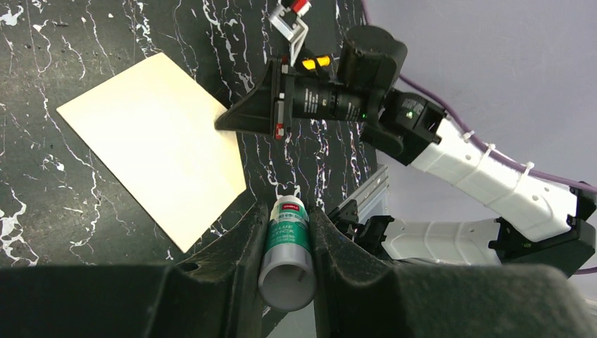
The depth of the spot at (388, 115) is 370 millimetres.
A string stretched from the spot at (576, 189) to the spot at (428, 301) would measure 476 millimetres.
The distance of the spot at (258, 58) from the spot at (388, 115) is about 226 millimetres.
